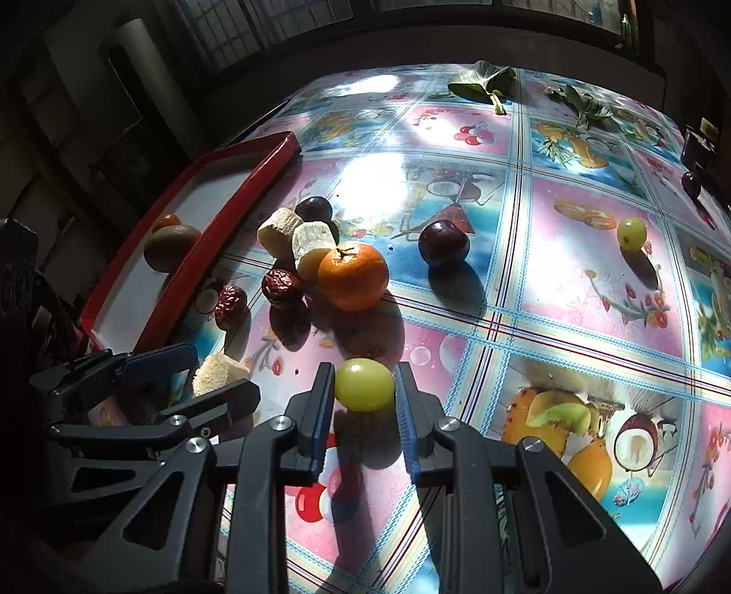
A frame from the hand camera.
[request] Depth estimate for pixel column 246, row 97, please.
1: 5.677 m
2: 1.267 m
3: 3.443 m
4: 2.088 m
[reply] 2
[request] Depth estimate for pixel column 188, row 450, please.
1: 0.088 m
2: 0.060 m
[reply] 2
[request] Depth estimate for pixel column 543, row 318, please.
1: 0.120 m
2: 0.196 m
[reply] 1
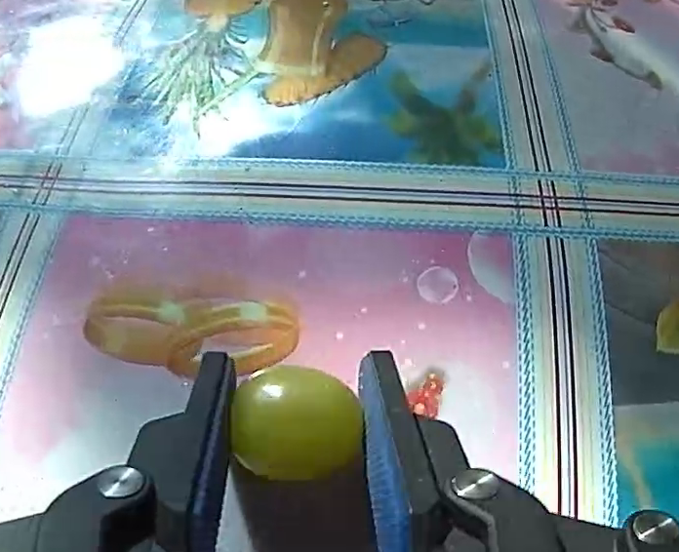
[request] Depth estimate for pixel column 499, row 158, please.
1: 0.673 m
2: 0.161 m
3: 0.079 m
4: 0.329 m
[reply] 2
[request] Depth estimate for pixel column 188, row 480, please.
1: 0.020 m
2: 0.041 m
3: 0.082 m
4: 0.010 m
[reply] 3
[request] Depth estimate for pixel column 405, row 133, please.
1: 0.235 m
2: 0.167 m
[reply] 2
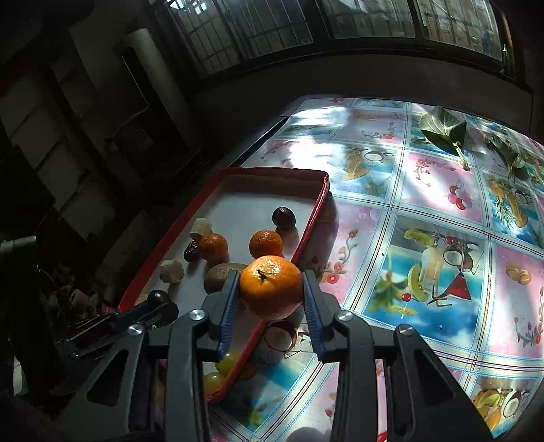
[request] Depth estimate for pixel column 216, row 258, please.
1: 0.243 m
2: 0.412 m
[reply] 1
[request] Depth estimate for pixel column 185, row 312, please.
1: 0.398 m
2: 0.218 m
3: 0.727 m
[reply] 2
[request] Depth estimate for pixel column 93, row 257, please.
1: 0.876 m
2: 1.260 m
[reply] 2
